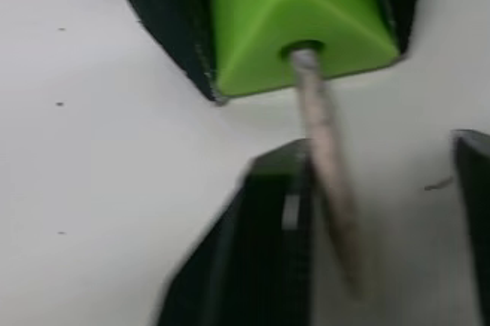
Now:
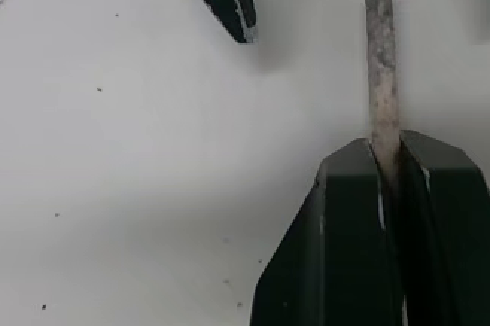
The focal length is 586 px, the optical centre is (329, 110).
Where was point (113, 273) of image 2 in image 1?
[116, 76]
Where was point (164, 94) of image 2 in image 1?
out of view
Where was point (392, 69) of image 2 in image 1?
moved
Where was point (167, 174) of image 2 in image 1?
out of view
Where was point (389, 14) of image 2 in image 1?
moved
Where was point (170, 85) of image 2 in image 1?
out of view
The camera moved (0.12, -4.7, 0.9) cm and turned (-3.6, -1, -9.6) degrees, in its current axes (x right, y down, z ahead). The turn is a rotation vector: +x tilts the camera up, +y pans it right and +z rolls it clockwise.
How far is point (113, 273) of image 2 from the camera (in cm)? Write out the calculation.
Match in image 1: (116, 76)
Lens distortion: small
Corrected for the turn = (116, 76) rotated by (3.6, 1, 9.6) degrees = (138, 5)
Disparity in y = 5 - 273 = -268 px
Pixels from centre = 5 - 110 = -105 px
Depth = (focal length * move down - pixels from centre * move ahead) / disparity = (586 * (-4.7) - (-105) * 0.9) / (-268) = (-2754.2 - (-94.5)) / (-268) = -2659.7 / (-268) = 9.9 cm
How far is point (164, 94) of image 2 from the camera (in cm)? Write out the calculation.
Match in image 1: out of view, so can't triangulate
Estimated depth: about 10.5 cm
